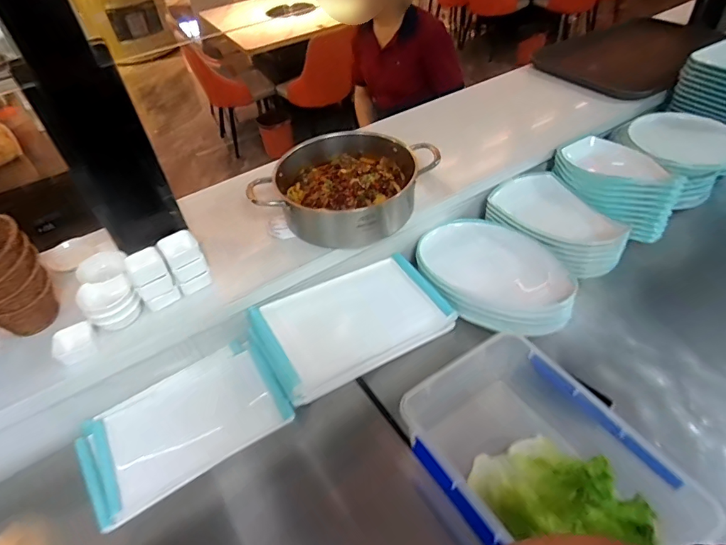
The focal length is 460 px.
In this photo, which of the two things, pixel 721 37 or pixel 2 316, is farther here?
pixel 721 37

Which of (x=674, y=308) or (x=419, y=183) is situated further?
(x=674, y=308)

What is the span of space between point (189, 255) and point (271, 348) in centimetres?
22.3

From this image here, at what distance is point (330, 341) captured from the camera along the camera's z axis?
1115mm

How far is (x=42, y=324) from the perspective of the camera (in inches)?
31.39

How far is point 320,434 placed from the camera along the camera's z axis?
132.3 cm

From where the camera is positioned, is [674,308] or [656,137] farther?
[656,137]

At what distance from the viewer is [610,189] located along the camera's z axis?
1.068 metres

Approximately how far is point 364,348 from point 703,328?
2.824 feet

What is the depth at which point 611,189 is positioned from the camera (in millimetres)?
1066

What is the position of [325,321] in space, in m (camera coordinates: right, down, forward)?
(-0.094, 0.121, 1.114)

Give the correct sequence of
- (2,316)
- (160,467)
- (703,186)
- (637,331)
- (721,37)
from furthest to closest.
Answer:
(721,37) → (703,186) → (160,467) → (637,331) → (2,316)

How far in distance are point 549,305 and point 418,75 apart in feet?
3.657

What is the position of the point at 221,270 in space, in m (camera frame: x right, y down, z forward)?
(-0.303, -0.005, 0.964)

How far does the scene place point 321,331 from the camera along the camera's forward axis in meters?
1.123

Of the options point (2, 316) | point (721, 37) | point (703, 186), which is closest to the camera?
point (2, 316)

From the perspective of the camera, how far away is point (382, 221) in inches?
36.48

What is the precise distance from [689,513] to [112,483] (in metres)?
0.837

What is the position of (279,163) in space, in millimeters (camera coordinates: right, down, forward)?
(-172, -223, 927)

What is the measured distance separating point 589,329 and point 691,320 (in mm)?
440

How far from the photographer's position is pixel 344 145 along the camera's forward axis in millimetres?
996

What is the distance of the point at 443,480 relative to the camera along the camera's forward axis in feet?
2.106

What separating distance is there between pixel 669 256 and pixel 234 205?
1.091 metres
